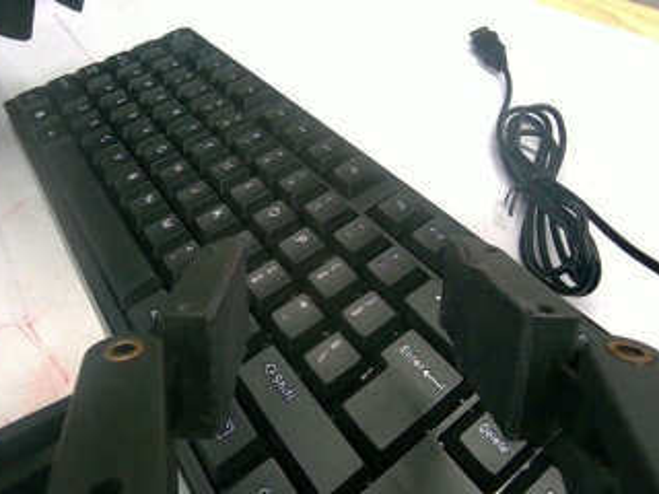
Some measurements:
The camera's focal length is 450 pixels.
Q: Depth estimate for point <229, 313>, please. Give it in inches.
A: about 3.3 inches
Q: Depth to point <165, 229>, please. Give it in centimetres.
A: about 17.7 centimetres
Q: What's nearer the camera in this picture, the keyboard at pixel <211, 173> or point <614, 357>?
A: point <614, 357>
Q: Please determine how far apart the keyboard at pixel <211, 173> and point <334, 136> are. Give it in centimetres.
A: about 6.0 centimetres
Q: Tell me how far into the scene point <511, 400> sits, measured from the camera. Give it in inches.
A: about 3.0 inches
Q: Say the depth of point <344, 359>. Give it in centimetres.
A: about 13.8 centimetres
